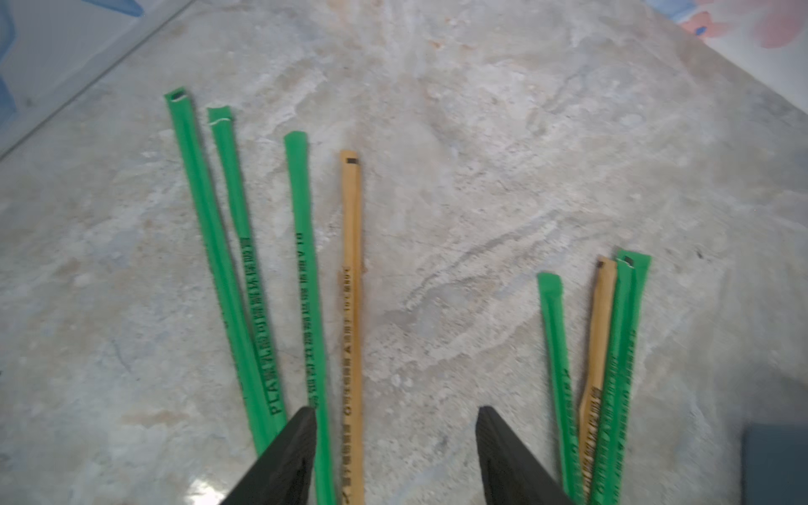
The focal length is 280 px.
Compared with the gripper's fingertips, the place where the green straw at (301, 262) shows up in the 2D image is higher.
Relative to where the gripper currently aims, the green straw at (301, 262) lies 57 millimeters to the left and 11 millimeters up.
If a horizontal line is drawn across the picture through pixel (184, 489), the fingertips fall above it.
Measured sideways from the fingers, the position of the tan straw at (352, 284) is 27 millimeters to the left.
